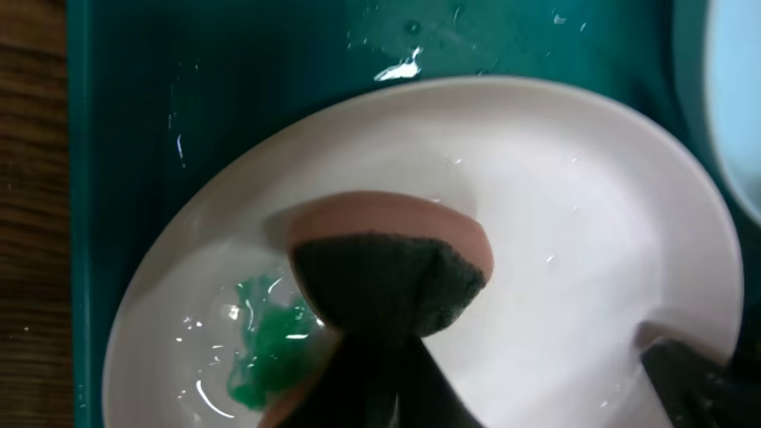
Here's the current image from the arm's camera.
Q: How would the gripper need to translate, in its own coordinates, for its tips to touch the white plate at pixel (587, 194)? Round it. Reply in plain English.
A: Go 6cm to the right, 3cm up and 4cm forward.
